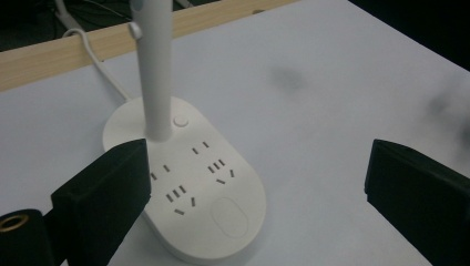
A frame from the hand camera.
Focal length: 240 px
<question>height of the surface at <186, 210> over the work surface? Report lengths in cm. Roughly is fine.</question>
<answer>4 cm</answer>
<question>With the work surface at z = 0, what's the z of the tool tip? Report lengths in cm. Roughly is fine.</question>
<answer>14 cm</answer>
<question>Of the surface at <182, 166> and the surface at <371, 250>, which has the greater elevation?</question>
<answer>the surface at <182, 166></answer>
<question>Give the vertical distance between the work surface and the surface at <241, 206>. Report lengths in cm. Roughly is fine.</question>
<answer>4 cm</answer>
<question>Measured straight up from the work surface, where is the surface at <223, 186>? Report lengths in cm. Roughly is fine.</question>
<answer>4 cm</answer>
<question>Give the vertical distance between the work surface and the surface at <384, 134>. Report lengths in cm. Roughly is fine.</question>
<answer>0 cm</answer>
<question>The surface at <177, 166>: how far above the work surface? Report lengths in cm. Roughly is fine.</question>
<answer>3 cm</answer>
